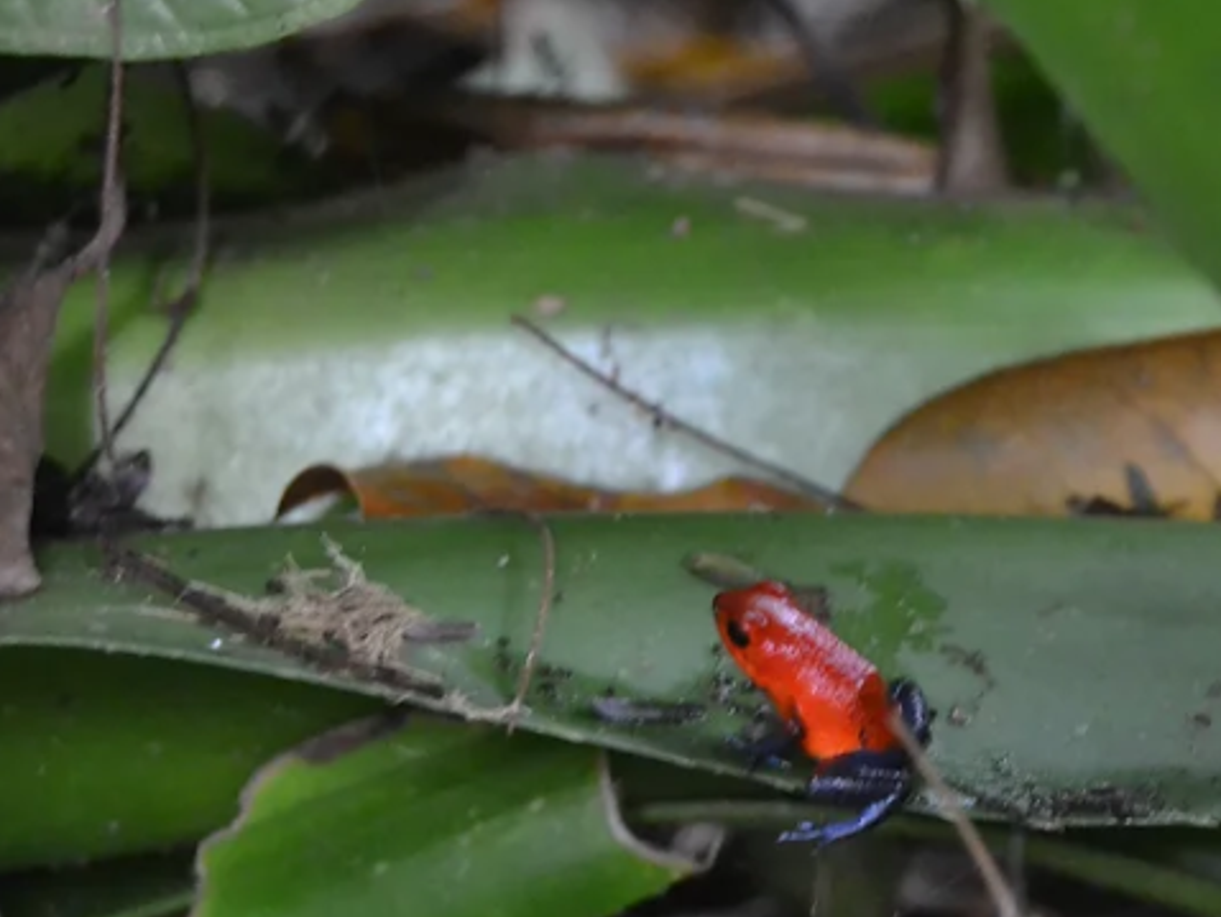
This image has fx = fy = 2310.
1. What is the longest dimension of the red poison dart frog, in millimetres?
23 millimeters
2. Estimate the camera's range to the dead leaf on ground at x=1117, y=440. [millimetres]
243 millimeters
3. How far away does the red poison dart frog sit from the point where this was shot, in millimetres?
196 millimeters
